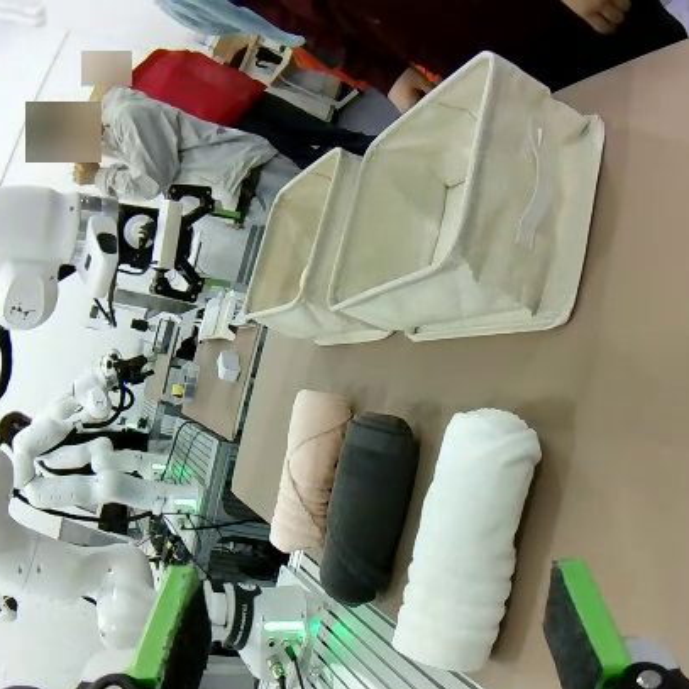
In three-dimensional space, how far apart are the cream towel at <307, 466> and the white towel at <471, 534> (millimeters)? Return JSON.
=> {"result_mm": 370}
The dark grey towel at <368, 505> width (millimeters)? Return JSON.
=> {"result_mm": 83}
If you measured the dark grey towel at <368, 505> with a tape, what would you get along its longest side (millimeters)? Return JSON.
=> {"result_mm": 211}
Quick one: depth of the dark grey towel at <368, 505> (millimeters)? Return JSON.
=> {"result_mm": 633}
Say the depth of the white towel at <471, 534>. Measure in millimeters. Return JSON.
=> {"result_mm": 470}
distance from camera to the cream towel at <307, 466> (millimeters)? Return JSON.
=> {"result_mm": 797}
